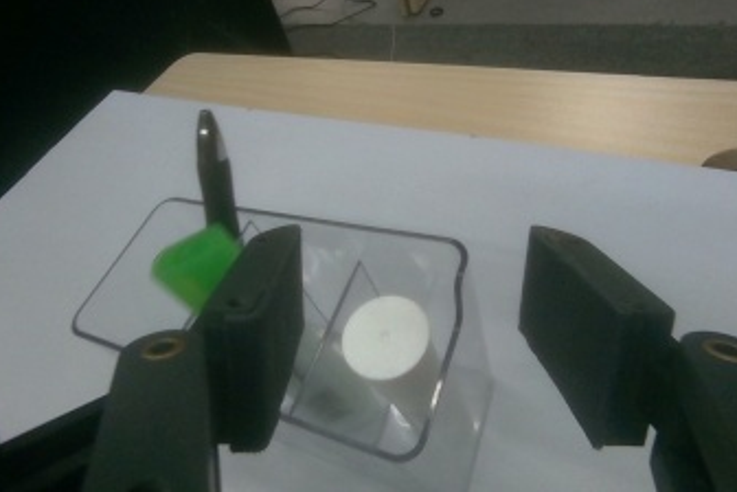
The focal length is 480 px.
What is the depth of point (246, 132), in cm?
38.4
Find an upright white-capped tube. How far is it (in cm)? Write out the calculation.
Pixel: (384, 337)
Endpoints: (372, 384), (428, 322)
Size in the image = sqrt((428 - 372)^2 + (384 - 322)^2) = 84 px
Physical size: about 2.4 cm
Depth = focal length * physical size / size in the image = 480 * 2.4 / 84 = 13.7 cm
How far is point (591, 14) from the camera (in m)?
1.48
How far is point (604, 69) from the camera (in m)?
1.32
